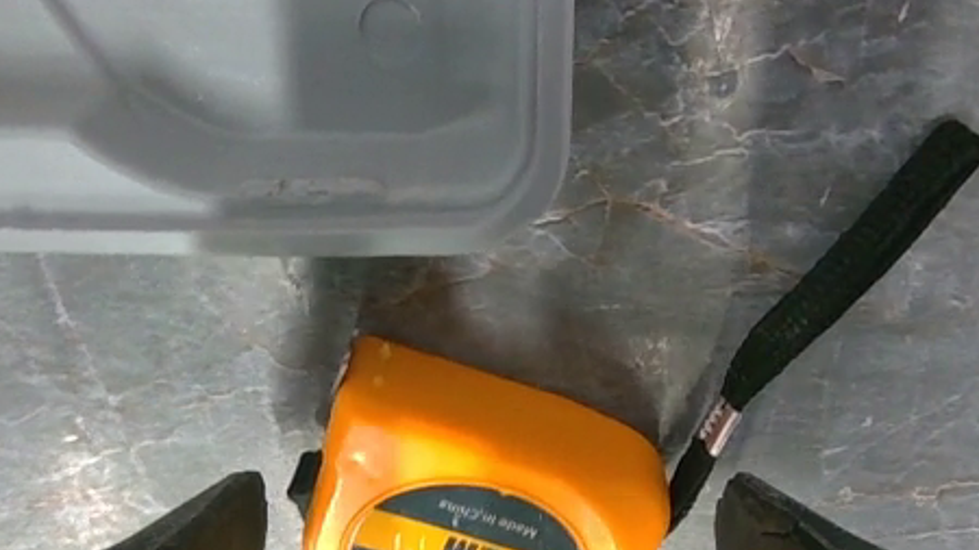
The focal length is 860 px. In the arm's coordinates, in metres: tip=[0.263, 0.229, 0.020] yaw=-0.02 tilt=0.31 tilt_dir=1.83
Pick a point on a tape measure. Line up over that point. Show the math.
Tape measure: pixel (488, 516)
Spot straight below the gripper: (488, 495)
Error right in the image ~ 0.001 m
Error up in the image ~ 0.003 m
Image right, in the arm's axes = (cos(yaw), sin(yaw)) = (cos(-0.02), sin(-0.02)) = (1.000, -0.020)
Image up, in the arm's axes = (-sin(yaw), cos(yaw)) = (0.020, 1.000)
Move = error right * image right + error up * image up = 0.001 * (1.000, -0.020) + 0.003 * (0.020, 1.000) = (0.001, 0.003) m
Target = tip + move = (0.263, 0.229) + (0.001, 0.003) = (0.264, 0.232) m
Length of the move = sqrt(0.001**2 + 0.003**2) = 0.003 m
Lined up before moving (within 0.02 m)? 0.003 < 0.02, so yes
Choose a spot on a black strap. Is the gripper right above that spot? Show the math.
Black strap: pixel (951, 151)
Spot straight below the gripper: (488, 495)
Error right in the image ~ 0.065 m
Error up in the image ~ 0.060 m
Image right, in the arm's axes = (cos(yaw), sin(yaw)) = (cos(-0.02), sin(-0.02)) = (1.000, -0.020)
Image up, in the arm's axes = (-sin(yaw), cos(yaw)) = (0.020, 1.000)
Move = error right * image right + error up * image up = 0.065 * (1.000, -0.020) + 0.060 * (0.020, 1.000) = (0.066, 0.059) m
Target = tip + move = (0.263, 0.229) + (0.066, 0.059) = (0.329, 0.288) m
Length of the move = sqrt(0.066**2 + 0.059**2) = 0.089 m
Lined up (within 0.02 m)? 0.089 >= 0.02, so no
